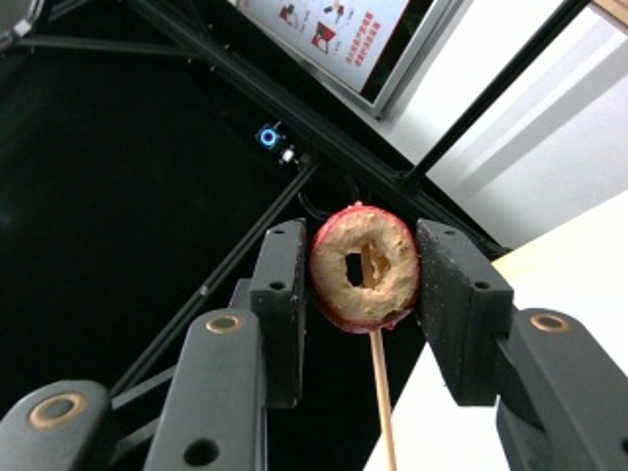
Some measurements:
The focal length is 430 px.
Q1. The spot at (212, 65) vs the spot at (470, 32): how much deeper into the scene is the first?
A1. 0.23 meters.

Q2. Please tell me the depth of the spot at (360, 407) as seen from the camera.
A2. 1.47 meters.

Q3. How far from the camera would you say the spot at (481, 185) is?
A3. 1.79 meters.

